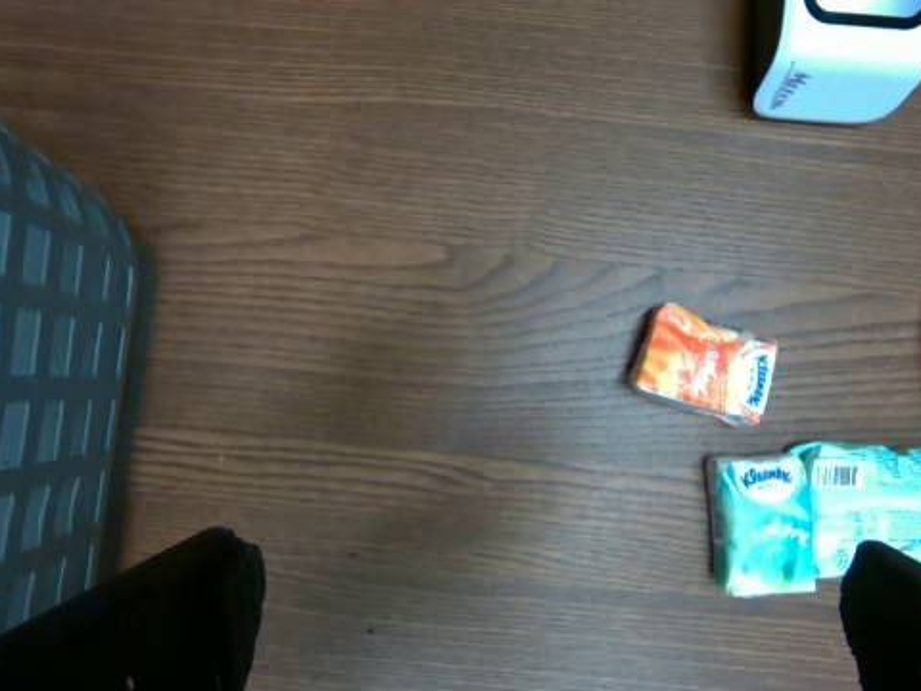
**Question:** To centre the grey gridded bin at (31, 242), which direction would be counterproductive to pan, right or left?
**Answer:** Right.

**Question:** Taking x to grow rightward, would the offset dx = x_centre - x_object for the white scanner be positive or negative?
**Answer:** Negative.

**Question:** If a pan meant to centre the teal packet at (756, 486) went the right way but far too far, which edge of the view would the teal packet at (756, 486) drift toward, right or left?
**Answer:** Left.

